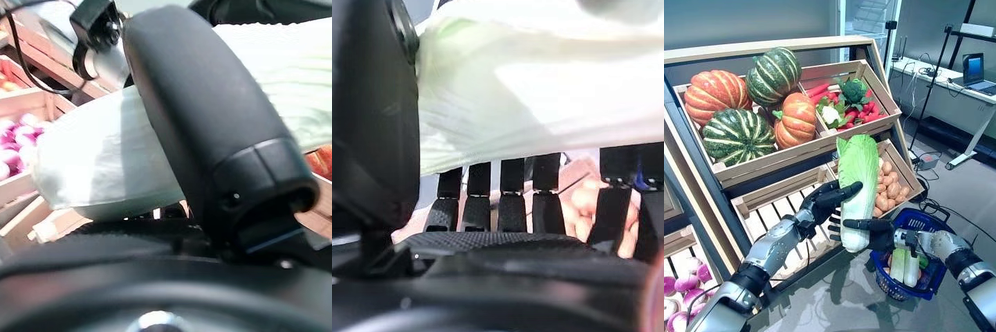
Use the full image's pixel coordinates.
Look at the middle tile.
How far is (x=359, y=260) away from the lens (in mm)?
48

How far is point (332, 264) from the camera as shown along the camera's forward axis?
1.85 inches

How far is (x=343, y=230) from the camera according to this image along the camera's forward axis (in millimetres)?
49

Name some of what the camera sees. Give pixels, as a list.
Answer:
- cabbage (586, 94)

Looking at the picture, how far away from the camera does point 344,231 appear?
4.9cm
